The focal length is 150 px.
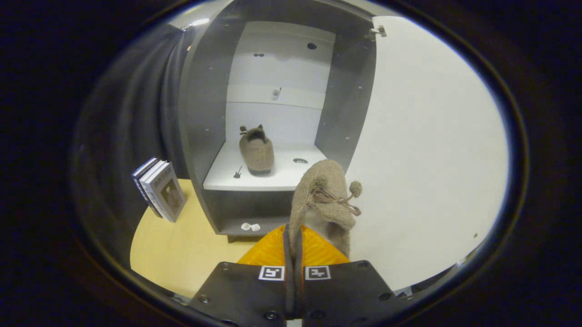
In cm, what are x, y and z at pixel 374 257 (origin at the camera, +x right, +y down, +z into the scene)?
(17.7, 22.5, 24.0)

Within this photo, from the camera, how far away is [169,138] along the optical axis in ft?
1.785

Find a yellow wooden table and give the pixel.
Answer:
(182, 250)

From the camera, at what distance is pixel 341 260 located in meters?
0.080

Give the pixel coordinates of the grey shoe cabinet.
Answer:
(203, 113)

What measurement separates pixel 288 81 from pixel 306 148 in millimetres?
282

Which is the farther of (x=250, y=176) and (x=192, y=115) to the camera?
(x=250, y=176)

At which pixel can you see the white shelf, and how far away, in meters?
[277, 175], 0.334 meters

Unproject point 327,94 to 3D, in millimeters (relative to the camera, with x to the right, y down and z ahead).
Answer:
(115, -305, 459)

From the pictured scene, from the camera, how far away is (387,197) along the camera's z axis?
0.238 m

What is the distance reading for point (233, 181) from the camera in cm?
28.7

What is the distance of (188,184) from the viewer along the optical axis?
0.647 metres

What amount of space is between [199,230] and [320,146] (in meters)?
0.586

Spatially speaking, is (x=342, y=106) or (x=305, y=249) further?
(x=342, y=106)

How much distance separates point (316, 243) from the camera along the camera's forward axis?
0.352 ft

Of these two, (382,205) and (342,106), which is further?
(342,106)

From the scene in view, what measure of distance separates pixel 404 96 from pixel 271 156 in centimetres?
30.5

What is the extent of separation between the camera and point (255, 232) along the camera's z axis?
0.382 meters

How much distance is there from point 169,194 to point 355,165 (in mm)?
635

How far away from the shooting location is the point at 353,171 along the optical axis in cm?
33.6
